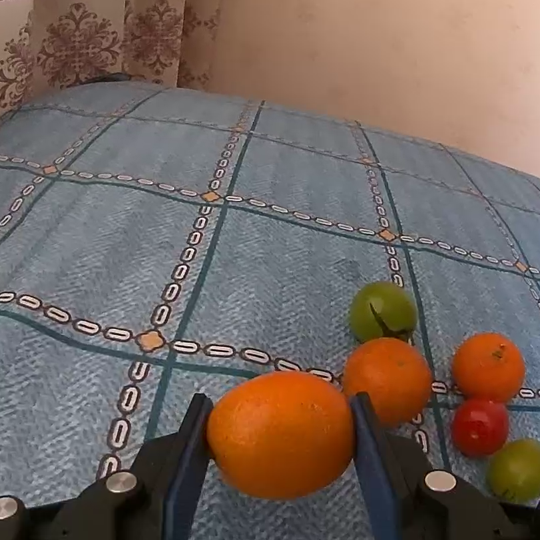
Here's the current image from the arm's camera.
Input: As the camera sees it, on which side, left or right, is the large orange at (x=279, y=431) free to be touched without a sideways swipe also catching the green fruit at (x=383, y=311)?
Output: left
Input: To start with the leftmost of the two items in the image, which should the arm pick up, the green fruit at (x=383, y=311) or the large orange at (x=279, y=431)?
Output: the large orange
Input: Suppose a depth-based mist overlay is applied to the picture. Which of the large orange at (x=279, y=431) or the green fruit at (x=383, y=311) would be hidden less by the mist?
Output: the large orange
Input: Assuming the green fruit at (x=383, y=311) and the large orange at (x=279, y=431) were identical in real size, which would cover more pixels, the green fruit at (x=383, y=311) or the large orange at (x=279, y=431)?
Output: the large orange
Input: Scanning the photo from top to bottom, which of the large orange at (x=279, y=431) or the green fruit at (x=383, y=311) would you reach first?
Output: the green fruit
